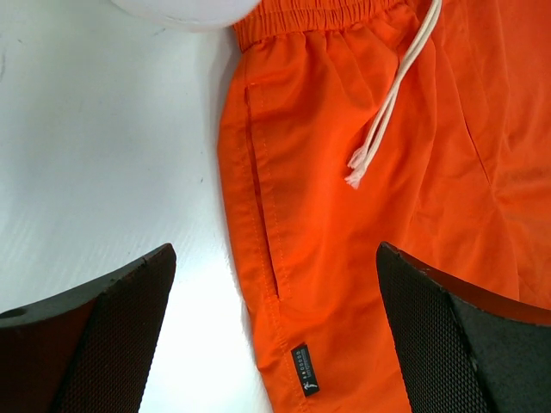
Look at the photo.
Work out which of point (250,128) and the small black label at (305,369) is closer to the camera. Going with point (250,128).
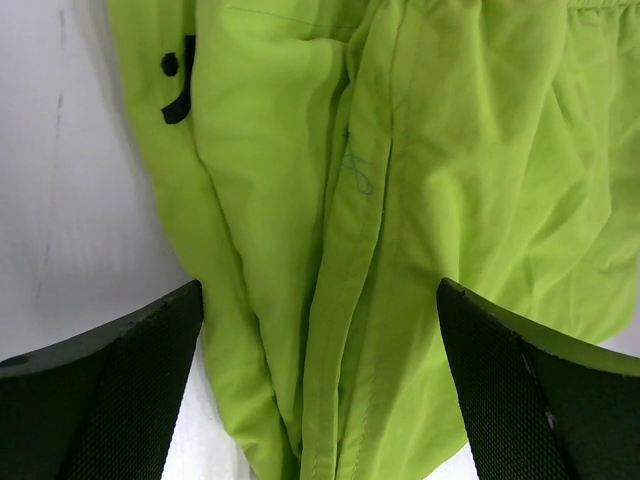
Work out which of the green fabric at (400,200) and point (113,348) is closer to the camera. Going with point (113,348).
